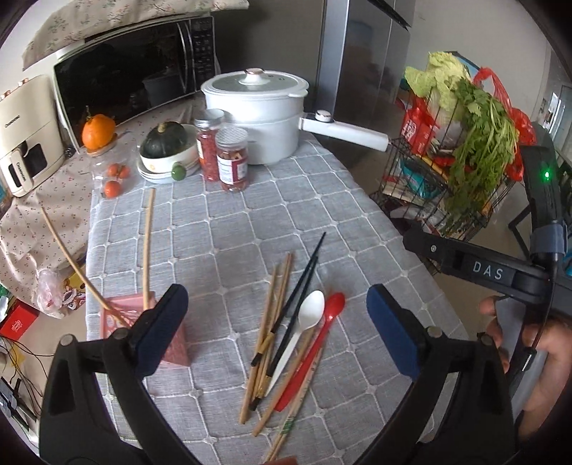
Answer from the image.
The depth of the spot at pixel column 270, row 139 is forty-three centimetres.
The scene depth at the spot at pixel column 198, row 385 is twenty-one centimetres.
The distance from the camera to the spot at pixel column 187, row 224 comes out to thirty-eight centimetres.
